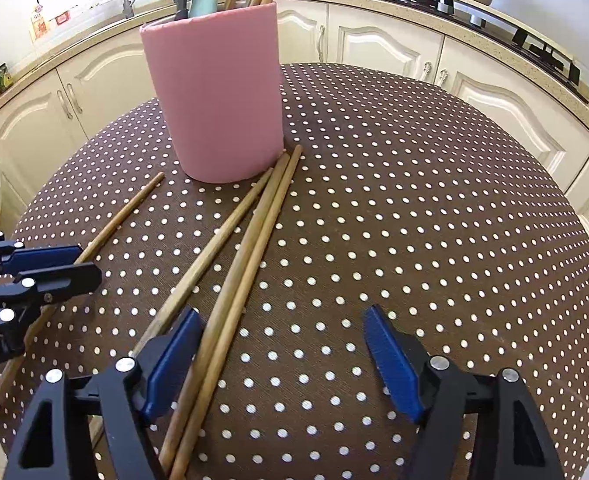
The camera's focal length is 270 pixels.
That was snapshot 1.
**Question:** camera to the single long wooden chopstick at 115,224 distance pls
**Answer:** 15.0 cm

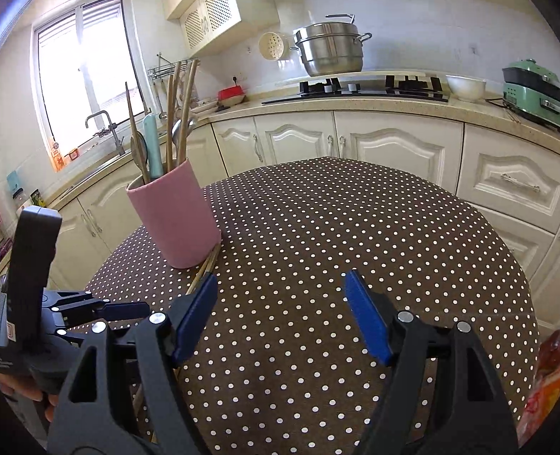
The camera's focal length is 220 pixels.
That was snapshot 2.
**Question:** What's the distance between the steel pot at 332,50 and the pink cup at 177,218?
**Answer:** 83.5 cm

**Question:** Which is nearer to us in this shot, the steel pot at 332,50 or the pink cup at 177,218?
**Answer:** The pink cup

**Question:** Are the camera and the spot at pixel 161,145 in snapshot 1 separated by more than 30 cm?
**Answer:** No

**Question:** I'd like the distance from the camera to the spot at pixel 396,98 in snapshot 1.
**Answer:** 24.7 cm

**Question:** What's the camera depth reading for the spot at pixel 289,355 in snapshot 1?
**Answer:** 11.0 cm

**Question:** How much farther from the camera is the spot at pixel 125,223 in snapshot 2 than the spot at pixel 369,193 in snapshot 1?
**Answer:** 75.8 cm

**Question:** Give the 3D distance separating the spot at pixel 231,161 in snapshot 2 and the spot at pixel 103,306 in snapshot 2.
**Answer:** 113.4 cm

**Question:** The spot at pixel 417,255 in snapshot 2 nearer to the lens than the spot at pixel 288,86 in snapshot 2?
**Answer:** Yes

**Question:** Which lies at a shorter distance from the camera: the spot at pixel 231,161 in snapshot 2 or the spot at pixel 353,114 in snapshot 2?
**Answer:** The spot at pixel 353,114 in snapshot 2

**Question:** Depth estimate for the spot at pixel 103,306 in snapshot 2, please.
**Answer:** 14.4 cm

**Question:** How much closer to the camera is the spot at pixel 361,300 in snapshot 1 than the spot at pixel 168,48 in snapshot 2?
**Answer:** 96.2 cm

